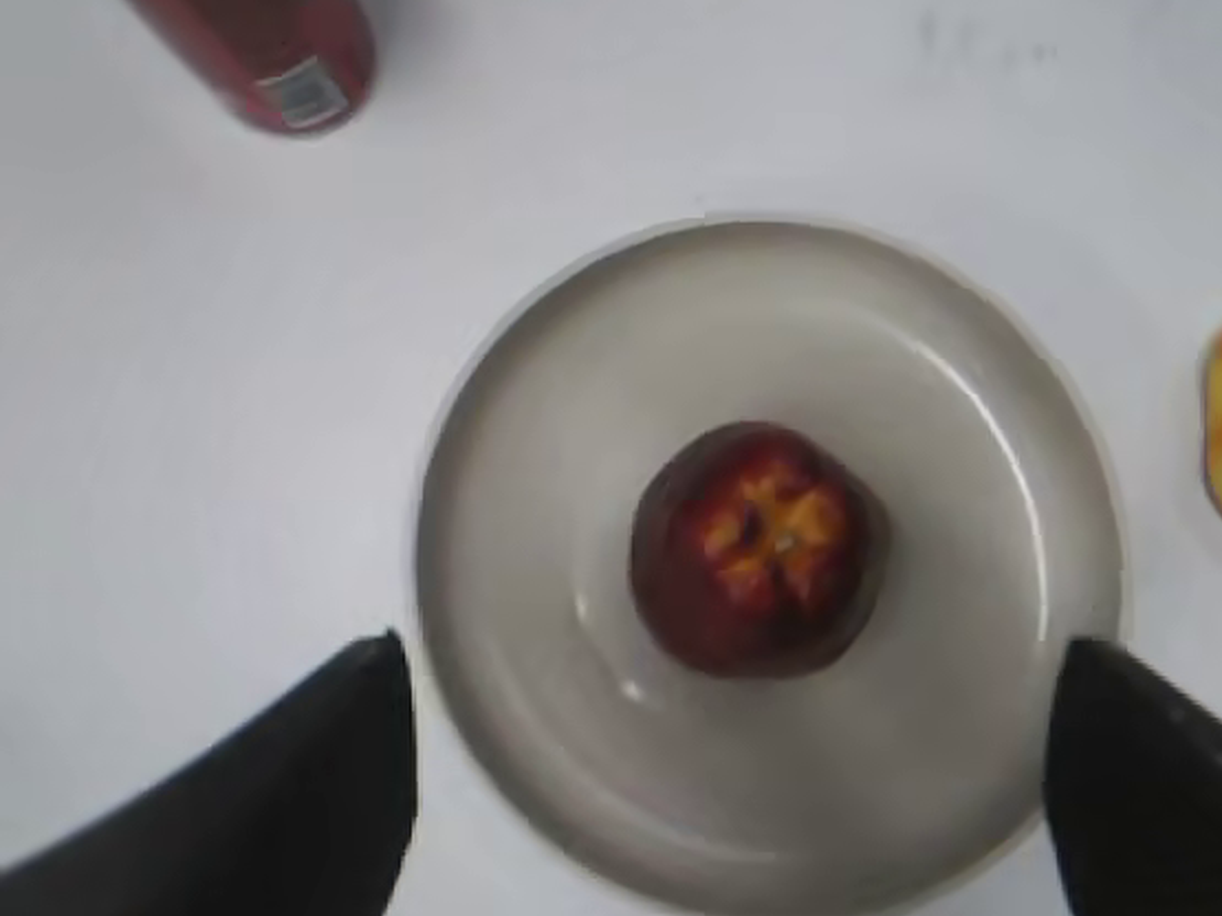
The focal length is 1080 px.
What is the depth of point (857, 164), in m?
0.375
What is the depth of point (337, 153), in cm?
37.3
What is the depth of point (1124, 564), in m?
0.320
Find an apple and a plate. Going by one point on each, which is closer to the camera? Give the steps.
Apple: at (758, 549), depth ≈ 27.0 cm
Plate: at (969, 487), depth ≈ 34.0 cm
Depths: 27.0 < 34.0
Answer: apple
